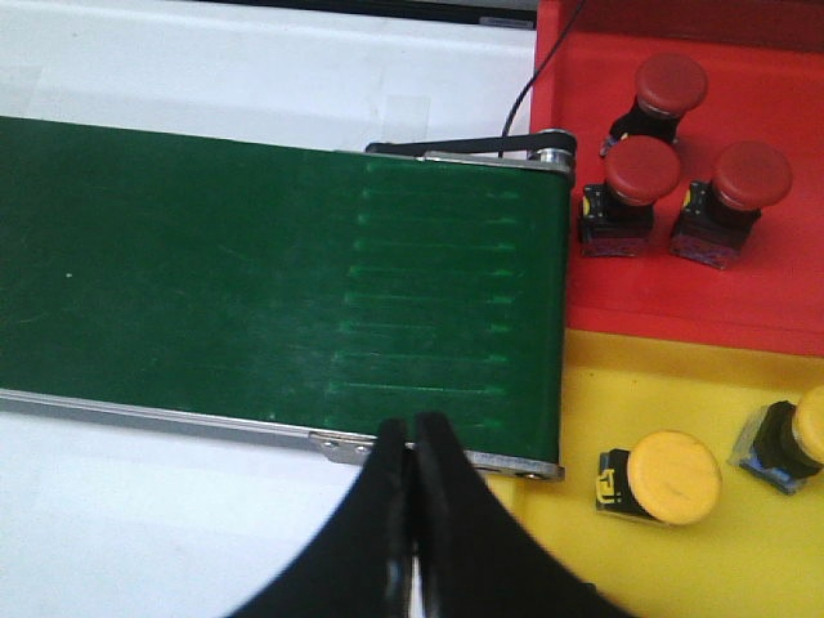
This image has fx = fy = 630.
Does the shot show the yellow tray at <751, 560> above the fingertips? No.
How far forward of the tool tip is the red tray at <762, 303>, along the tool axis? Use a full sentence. The red tray at <762, 303> lies ahead of the gripper tips, along the gripper axis, by 24.9cm.
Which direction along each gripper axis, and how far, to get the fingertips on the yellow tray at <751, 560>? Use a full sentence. For the jaws to reach the yellow tray at <751, 560>, they need to travel 16.7cm right, 16.5cm down and 15.5cm forward.
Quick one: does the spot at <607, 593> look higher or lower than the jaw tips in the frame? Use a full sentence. The spot at <607, 593> is lower in the frame.
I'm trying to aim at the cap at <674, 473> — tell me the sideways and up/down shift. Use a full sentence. To point right at the cap at <674, 473>, I need to shift 10.6cm right and 9.1cm down.
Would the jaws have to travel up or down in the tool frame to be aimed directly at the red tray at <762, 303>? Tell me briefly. You'd move down.
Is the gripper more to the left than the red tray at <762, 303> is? yes
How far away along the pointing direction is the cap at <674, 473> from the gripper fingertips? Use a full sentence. The forward offset of the cap at <674, 473> from the gripper's fingertips along the gripper's axis is 12.4cm.
